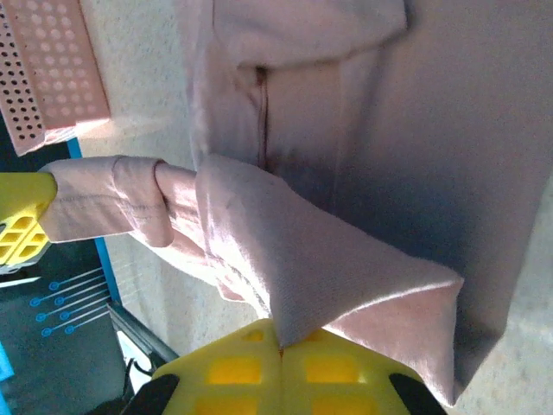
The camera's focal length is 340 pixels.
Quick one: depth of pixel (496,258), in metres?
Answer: Approximately 0.167 metres
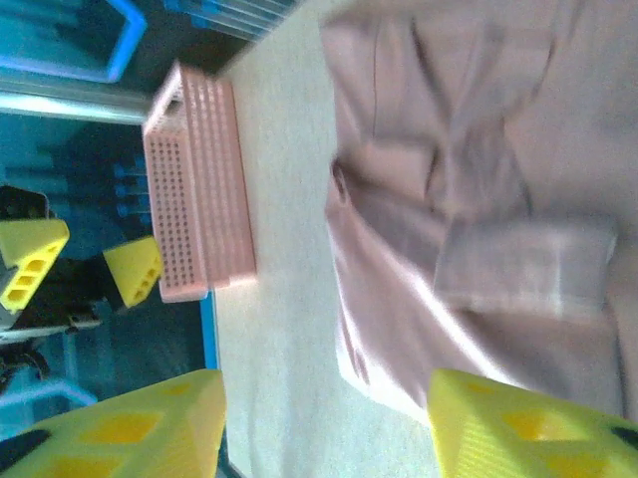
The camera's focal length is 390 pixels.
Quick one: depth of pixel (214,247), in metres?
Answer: Approximately 0.549 metres
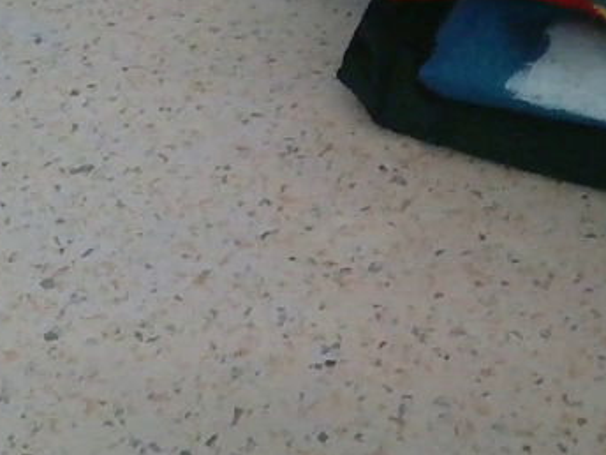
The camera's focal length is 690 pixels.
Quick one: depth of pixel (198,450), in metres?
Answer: Approximately 0.163 metres
